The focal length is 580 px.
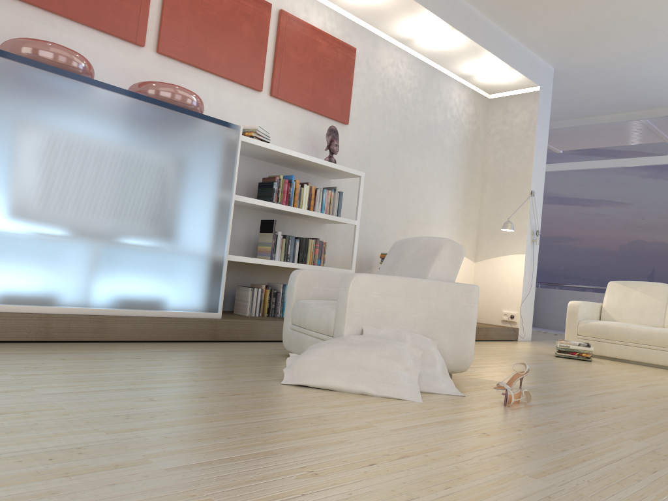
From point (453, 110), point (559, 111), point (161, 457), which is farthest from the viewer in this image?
point (559, 111)

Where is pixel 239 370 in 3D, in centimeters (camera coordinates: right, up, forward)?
(-49, -63, 304)

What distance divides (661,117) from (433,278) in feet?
23.7

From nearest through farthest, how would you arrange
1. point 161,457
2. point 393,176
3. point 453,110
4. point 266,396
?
point 161,457 → point 266,396 → point 393,176 → point 453,110

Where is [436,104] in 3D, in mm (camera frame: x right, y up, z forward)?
(1233, 1769, 6987)

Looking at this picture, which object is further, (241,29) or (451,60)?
(451,60)

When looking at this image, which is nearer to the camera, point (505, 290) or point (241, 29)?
point (241, 29)

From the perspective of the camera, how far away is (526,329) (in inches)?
289

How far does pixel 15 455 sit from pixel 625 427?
2.40m

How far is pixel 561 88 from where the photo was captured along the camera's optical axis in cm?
828

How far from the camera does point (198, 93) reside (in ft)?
15.4

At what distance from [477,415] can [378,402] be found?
43 cm

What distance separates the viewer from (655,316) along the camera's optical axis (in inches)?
241

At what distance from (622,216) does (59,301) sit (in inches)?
511

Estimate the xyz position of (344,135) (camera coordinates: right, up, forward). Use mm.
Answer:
(103, 1173, 5895)

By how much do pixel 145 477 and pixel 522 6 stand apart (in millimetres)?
6134

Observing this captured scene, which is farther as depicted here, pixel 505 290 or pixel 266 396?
pixel 505 290

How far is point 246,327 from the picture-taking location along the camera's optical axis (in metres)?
4.24

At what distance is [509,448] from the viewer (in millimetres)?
2018

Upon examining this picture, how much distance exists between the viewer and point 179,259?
3867 millimetres

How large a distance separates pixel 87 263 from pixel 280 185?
1.82m

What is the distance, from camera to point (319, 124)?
565 cm

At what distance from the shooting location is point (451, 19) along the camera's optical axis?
19.5ft
